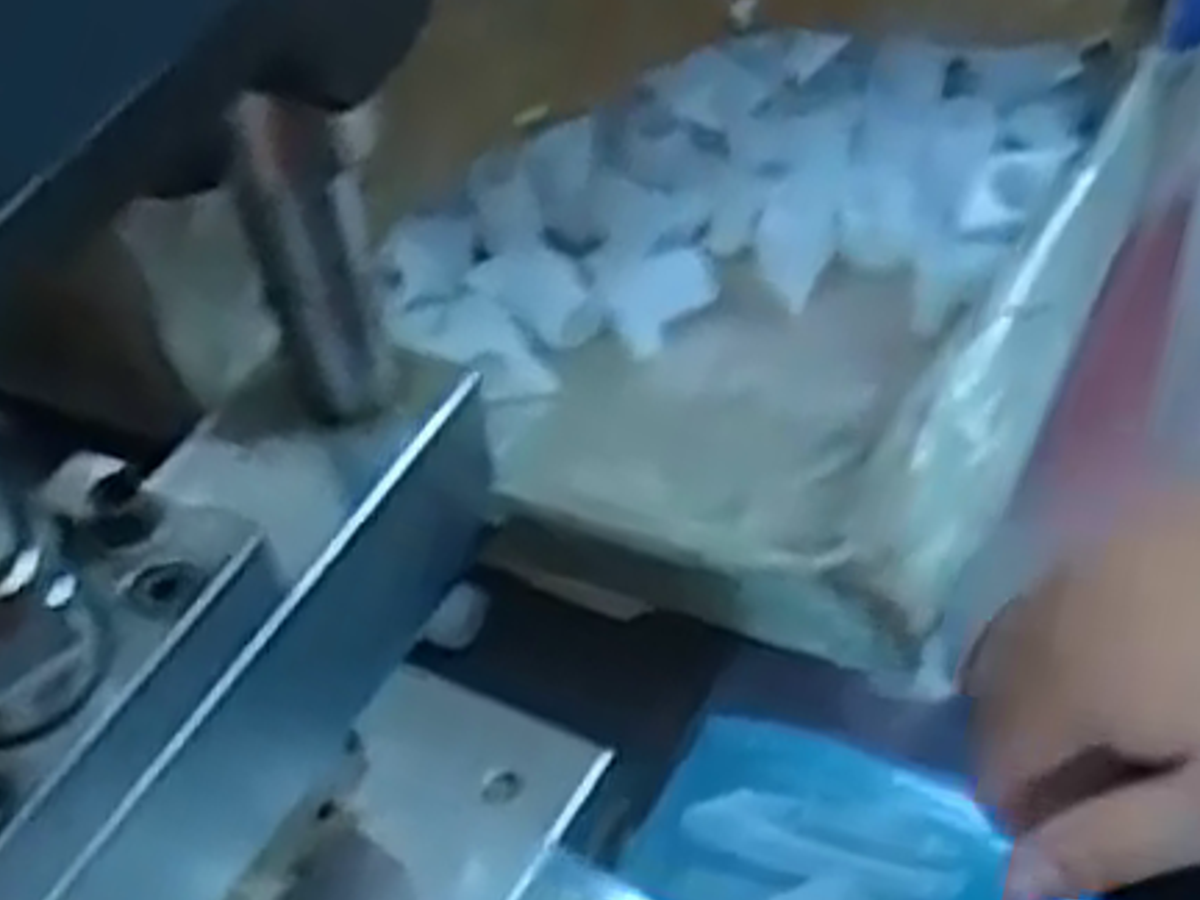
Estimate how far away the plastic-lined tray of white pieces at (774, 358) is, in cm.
54.1
